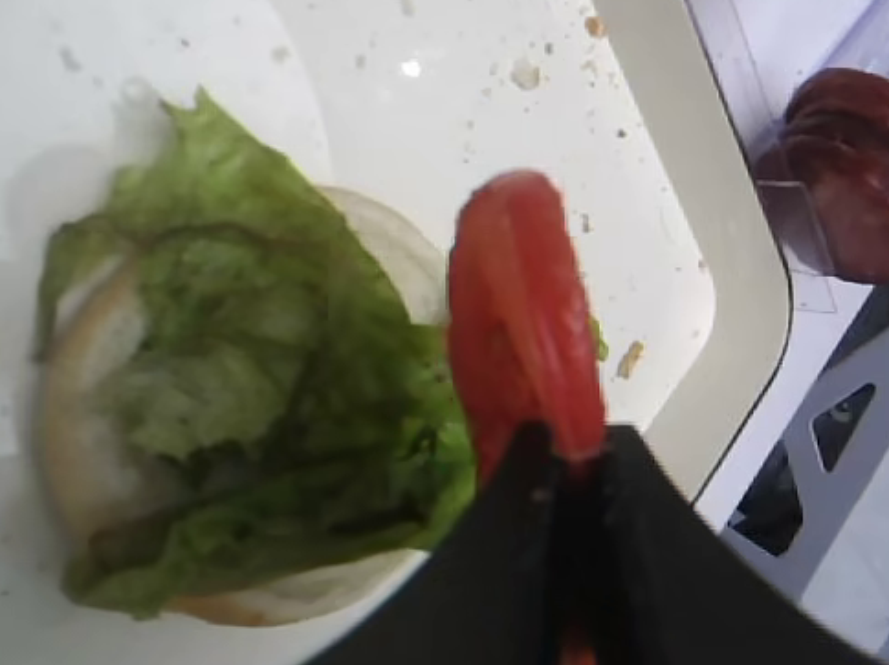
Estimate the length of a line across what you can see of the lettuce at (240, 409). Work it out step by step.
Physical span ≈ 8.1 cm
Endpoints: (172, 140), (282, 575)
Span in pixels = √((282 - 172)² + (575 - 140)²) = 449 px
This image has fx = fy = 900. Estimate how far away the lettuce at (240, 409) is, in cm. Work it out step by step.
Depth = focal length × physical span / span in pixels = 900 × 8.1 / 449 = 16.2 cm
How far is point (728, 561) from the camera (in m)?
0.082
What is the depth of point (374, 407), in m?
0.170
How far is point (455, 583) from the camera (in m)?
0.078
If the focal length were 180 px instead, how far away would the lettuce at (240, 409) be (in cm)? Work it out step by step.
Depth = focal length × physical span / span in pixels = 180 × 8.1 / 449 = 3.2 cm
